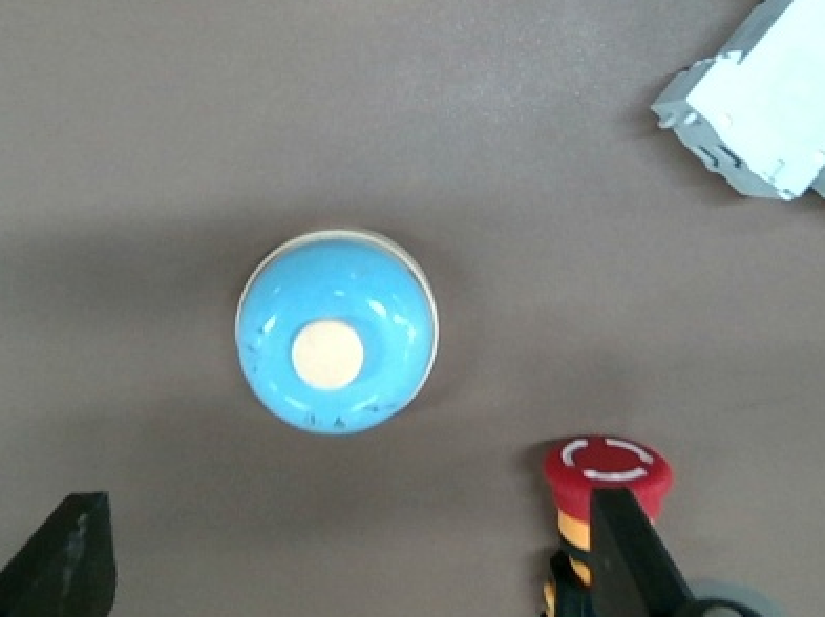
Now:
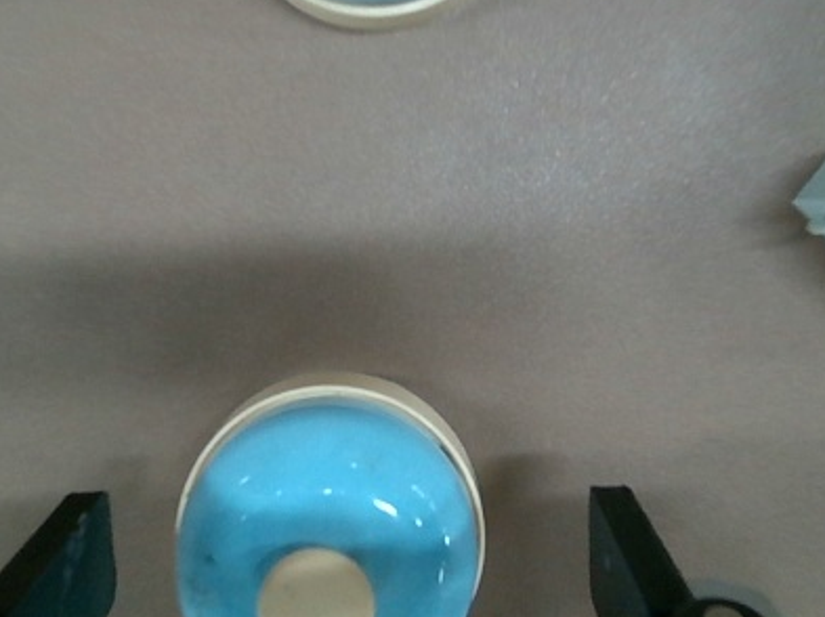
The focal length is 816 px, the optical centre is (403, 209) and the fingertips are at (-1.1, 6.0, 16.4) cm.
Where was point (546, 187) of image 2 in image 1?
[481, 99]
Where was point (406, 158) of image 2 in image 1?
[384, 79]
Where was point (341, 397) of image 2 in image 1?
[340, 237]
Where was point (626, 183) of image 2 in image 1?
[536, 96]
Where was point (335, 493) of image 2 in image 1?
[339, 294]
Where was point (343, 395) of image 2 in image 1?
[342, 236]
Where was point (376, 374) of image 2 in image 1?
[364, 226]
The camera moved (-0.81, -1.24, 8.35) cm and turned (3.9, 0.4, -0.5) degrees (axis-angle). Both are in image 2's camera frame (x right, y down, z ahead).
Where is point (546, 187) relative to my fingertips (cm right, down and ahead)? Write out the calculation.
Match in image 1: (481, 99)
Lens distortion: small
Without the rotation = (481, 99) rotated by (-3.9, -0.4, 0.5) degrees = (475, 156)
Parallax in x = 475 − 546 = -71 px
Pixels from centre = 475 − 403 = 72 px
Depth = (focal length × move right − pixels from centre × move ahead) ÷ parallax = (816 × (-0.81) − 72 × 8.35) ÷ (-71) = (-660.96 − 601.2) ÷ (-71) = -1262.16 ÷ (-71) = 17.8 cm
Right of the camera = (x − centre x) × depth ÷ focal length = (546 − 403) × 17.8 ÷ 816 = 3.1 cm
Down from the camera = (y − centre y) × depth ÷ focal length = (187 − 209) × 17.8 ÷ 816 = -0.5 cm
From the fingertips = (right, down, depth) − fingertips = (3.1, -0.5, 17.8) − (-1.1, 6.0, 16.4) = (4.2, -6.5, 1.4) cm
Between the fingers? no
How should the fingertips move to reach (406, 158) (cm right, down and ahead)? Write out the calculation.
Match in image 1: (384, 79)
Lens distortion: small
Without the rotation = (384, 79) rotated by (-3.9, -0.4, 0.5) degrees = (379, 135)
Parallax in x = 379 − 406 = -27 px
Pixels from centre = 379 − 403 = -24 px
Depth = (focal length × move right − pixels from centre × move ahead) ÷ parallax = (816 × (-0.81) − (-24) × 8.35) ÷ (-27) = (-660.96 − (-200.4)) ÷ (-27) = -460.56 ÷ (-27) = 17.1 cm
Right of the camera = (x − centre x) × depth ÷ focal length = (406 − 403) × 17.1 ÷ 816 = 0.1 cm
Down from the camera = (y − centre y) × depth ÷ focal length = (158 − 209) × 17.1 ÷ 816 = -1.1 cm
From the fingertips = (right, down, depth) − fingertips = (0.1, -1.1, 17.1) − (-1.1, 6.0, 16.4) = (1.2, -7.1, 0.7) cm
Between the fingers? no
